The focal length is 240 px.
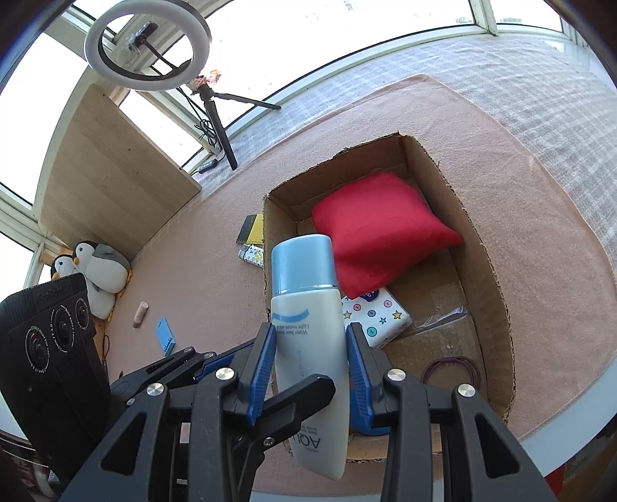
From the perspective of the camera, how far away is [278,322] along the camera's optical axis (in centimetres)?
11.3

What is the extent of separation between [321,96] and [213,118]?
0.23 meters

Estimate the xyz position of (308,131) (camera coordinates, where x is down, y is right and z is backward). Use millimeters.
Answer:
(-236, -2, -364)

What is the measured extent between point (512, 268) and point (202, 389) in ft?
0.78

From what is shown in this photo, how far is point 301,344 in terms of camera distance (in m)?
0.10

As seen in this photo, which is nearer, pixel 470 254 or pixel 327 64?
pixel 470 254

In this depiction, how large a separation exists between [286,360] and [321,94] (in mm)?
511

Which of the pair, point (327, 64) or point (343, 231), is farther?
point (327, 64)

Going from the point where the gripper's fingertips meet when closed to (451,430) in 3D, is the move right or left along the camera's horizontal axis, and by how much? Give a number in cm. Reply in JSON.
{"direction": "right", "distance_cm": 4.4}

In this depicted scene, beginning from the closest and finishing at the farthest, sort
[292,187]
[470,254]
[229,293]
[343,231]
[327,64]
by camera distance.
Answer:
[470,254], [343,231], [292,187], [229,293], [327,64]

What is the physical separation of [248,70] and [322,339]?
2.119 ft

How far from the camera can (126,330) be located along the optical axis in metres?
0.47

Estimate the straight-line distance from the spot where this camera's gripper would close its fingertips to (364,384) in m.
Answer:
0.06

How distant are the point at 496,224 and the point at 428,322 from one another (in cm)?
11.8

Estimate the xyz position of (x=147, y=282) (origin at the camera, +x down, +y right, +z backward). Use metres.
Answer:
(0.034, -0.391, -0.478)

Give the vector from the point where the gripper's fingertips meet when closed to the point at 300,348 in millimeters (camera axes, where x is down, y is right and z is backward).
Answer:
(0, -5, 24)

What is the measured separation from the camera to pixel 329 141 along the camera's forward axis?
1.069 ft

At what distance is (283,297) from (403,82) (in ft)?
1.43

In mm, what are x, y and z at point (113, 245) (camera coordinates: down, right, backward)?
(-70, -595, -539)

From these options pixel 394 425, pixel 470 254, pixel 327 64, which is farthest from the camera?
pixel 327 64

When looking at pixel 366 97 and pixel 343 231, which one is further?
pixel 366 97

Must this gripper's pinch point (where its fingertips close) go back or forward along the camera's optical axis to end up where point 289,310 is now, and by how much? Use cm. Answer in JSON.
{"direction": "back", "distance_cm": 2.0}

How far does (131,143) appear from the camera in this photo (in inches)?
13.77

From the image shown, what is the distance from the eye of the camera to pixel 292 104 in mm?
444

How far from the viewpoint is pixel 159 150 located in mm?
389

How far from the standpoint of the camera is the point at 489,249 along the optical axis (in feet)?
0.57

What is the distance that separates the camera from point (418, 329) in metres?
0.18
